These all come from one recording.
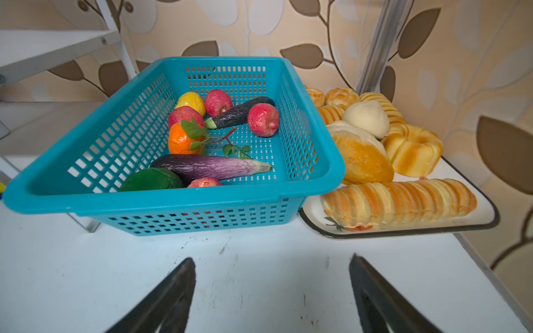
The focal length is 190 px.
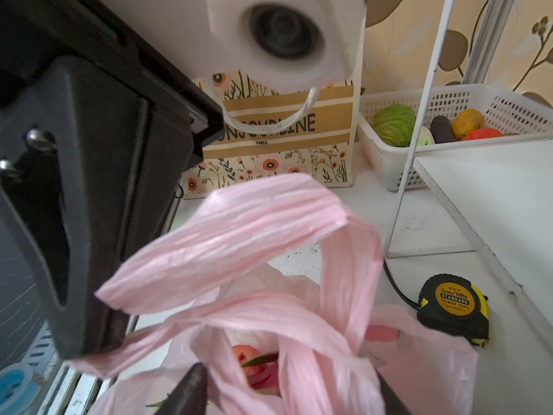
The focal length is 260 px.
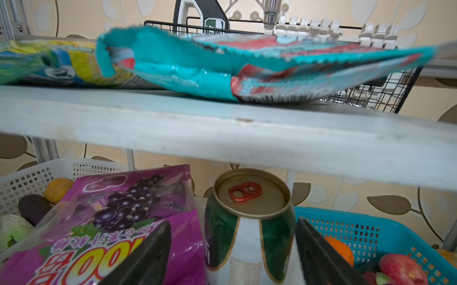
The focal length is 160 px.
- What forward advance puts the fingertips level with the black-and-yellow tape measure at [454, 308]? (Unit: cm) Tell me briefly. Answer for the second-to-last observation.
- Looks like 16.9 cm.
